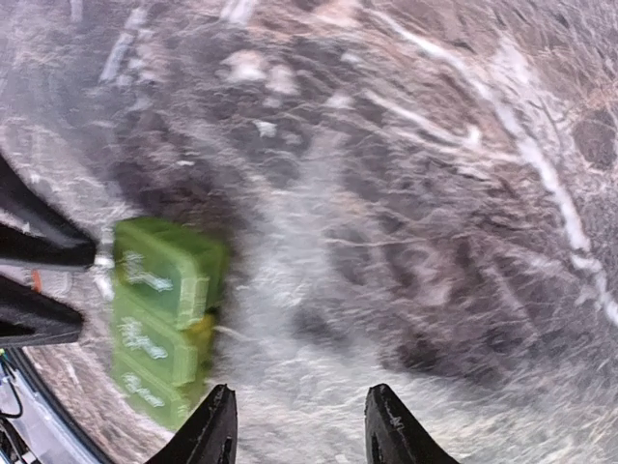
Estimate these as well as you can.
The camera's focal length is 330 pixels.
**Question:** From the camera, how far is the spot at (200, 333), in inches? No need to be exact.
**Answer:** ~4 inches

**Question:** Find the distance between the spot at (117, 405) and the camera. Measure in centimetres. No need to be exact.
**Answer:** ~18 centimetres

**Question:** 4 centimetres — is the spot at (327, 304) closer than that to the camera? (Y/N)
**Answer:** N

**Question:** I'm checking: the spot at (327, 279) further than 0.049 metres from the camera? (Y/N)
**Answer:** Y

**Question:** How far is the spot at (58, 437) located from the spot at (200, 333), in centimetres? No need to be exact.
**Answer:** ~38 centimetres

